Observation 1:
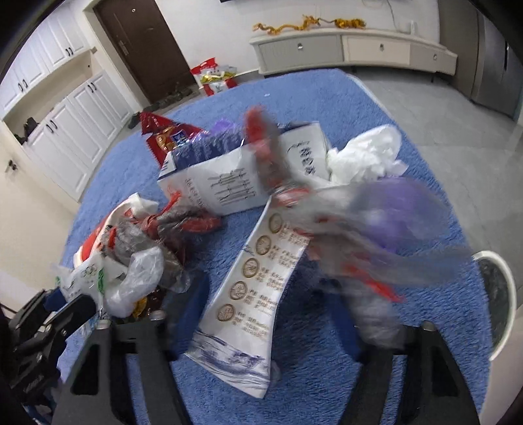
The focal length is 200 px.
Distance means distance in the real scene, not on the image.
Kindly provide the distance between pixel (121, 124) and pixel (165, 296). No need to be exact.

Roughly 103 in.

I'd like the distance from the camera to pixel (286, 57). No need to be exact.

Depth: 41 in.

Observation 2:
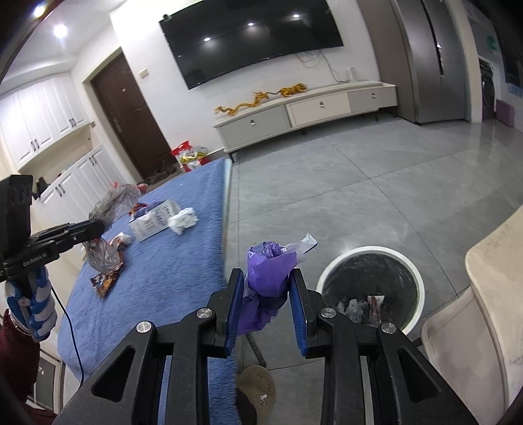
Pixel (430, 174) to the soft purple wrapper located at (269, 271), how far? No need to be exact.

Around 51 in.

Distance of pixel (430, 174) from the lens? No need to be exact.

It's roughly 35 in from the lens.

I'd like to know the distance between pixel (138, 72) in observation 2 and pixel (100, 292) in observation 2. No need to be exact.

My estimate is 85 in.

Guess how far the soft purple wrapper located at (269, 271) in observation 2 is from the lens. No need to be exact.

About 4 in from the camera.

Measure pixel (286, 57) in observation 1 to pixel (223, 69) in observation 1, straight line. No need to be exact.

Somewhere around 20 in.

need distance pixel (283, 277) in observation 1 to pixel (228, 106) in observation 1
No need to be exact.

My estimate is 10 in.

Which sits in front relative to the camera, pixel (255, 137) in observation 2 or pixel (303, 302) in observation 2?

Pixel (303, 302) in observation 2 is closer to the camera.

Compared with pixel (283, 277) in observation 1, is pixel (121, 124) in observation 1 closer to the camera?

Nope.

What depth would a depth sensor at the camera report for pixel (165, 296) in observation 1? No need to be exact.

Roughly 5 in from the viewpoint.

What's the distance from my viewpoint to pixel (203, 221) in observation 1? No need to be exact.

6 in.

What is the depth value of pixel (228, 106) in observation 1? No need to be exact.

10 in.

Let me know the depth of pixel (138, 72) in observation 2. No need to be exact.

Depth: 51 in.

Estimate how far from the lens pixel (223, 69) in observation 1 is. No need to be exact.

48 in.

